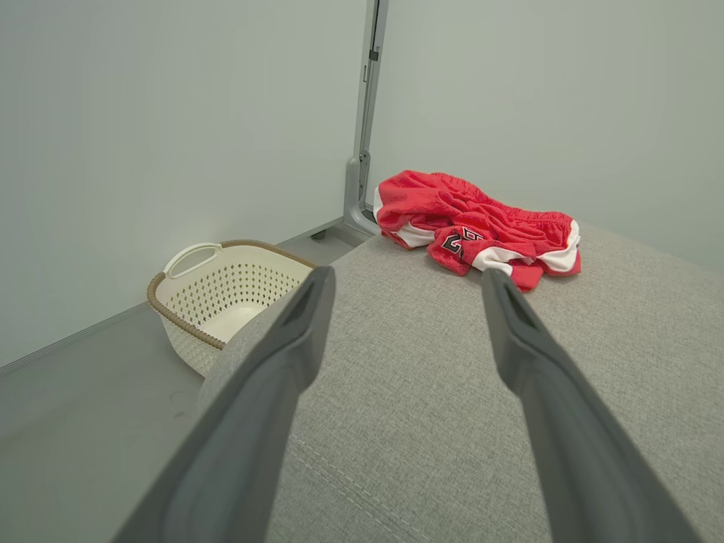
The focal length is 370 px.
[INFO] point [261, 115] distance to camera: 69.8 centimetres.
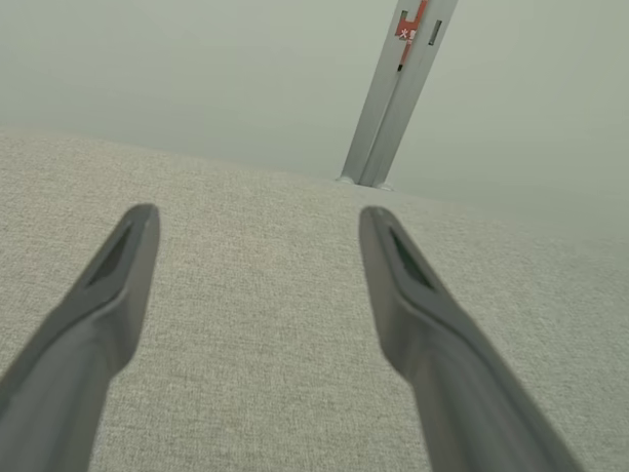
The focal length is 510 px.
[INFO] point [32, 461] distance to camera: 5.7 centimetres.
